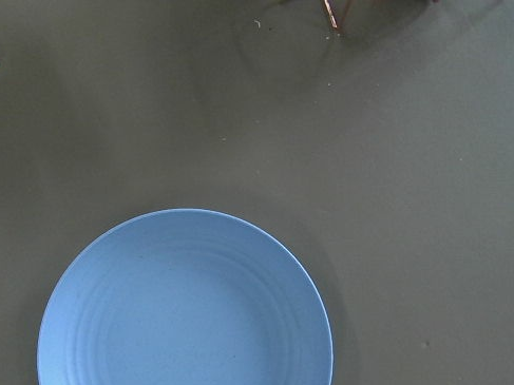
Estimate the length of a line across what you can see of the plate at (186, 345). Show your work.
True size ≈ 22.9 cm
Opposite edges: (37, 357), (331, 357)
Apparent size = 331 - 37 = 294 px
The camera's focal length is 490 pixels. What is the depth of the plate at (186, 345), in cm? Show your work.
Distance from the camera = focal length · true size / apparent size = 490 · 22.9 / 294 = 38.2 cm
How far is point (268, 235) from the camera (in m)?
0.391
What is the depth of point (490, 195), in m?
0.409
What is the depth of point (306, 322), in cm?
39.1
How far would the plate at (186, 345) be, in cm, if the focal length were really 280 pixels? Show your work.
Distance from the camera = focal length · true size / apparent size = 280 · 22.9 / 294 = 21.8 cm
